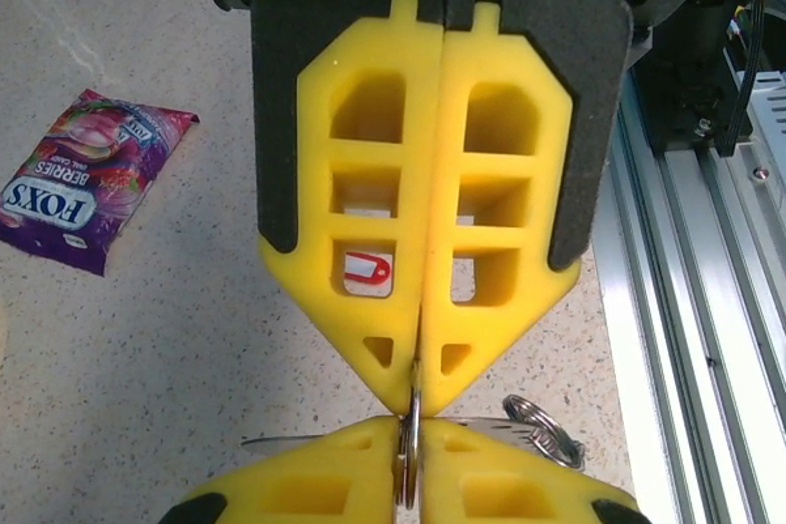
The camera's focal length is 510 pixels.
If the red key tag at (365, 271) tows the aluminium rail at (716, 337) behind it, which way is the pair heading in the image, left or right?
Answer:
left
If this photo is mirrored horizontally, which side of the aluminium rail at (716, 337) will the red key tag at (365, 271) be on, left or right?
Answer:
right
